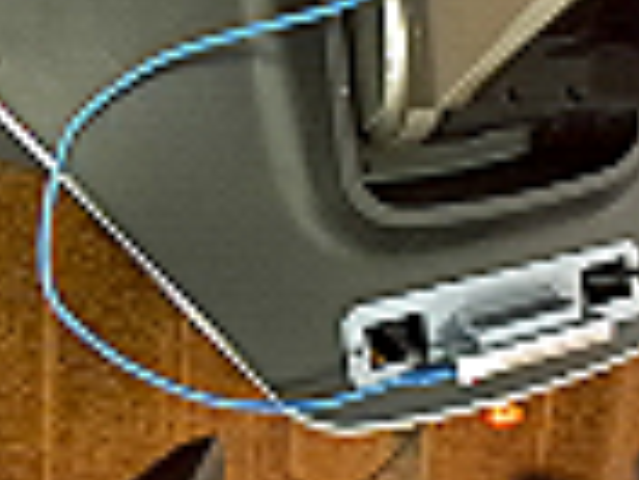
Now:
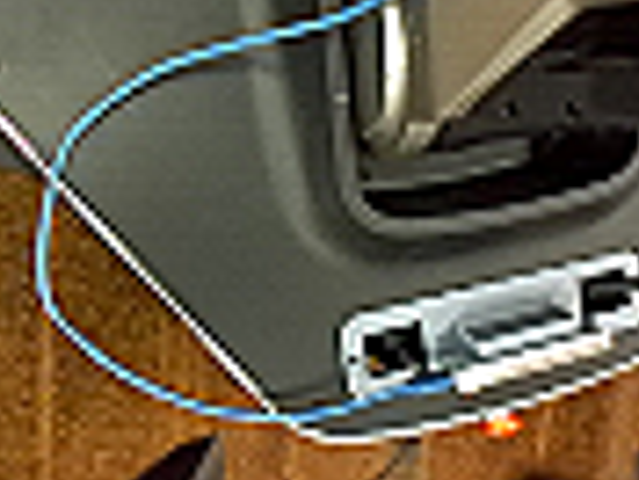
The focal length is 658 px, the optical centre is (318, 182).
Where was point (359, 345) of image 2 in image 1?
[358, 337]
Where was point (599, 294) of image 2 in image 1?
[599, 285]
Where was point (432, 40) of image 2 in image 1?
[432, 26]
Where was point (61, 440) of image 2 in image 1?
[65, 434]
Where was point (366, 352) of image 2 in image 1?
[366, 345]
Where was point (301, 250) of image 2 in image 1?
[302, 242]
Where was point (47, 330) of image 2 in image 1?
[50, 324]
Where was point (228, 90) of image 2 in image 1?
[226, 82]
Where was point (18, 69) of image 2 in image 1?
[18, 62]
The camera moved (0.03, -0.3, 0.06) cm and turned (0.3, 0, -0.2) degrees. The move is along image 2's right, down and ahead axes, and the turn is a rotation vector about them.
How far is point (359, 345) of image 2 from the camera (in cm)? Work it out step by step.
Match in image 1: (358, 337)
Lens distortion: small
Without the rotation = (358, 337) rotated by (-0.3, 0, 0.2) degrees = (358, 341)
Disparity in y = 341 - 345 = -4 px, too small to triangulate
Depth by eye ≈ 40.1 cm
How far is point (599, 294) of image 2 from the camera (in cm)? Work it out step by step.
Match in image 1: (599, 285)
Lens distortion: small
Without the rotation = (599, 285) rotated by (-0.3, 0, 0.2) degrees = (599, 290)
Disparity in y = 290 - 294 = -4 px, too small to triangulate
Depth by eye ≈ 44.9 cm
